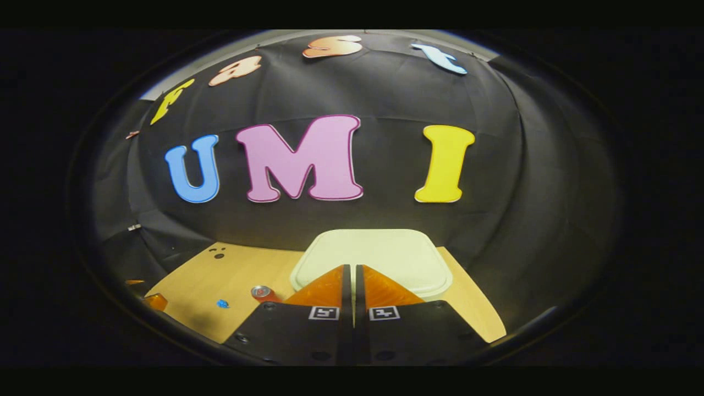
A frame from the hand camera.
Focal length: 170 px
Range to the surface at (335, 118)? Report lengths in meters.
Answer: Approximately 0.36 meters.
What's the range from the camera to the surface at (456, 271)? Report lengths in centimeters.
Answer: That's 48 centimeters.
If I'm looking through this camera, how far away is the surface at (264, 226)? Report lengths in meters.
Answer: 0.56 meters, roughly.
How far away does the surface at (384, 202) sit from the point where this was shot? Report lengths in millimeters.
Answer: It's roughly 492 millimeters from the lens.
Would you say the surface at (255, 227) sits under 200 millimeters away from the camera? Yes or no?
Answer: no
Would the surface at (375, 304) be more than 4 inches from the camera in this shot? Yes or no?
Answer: no
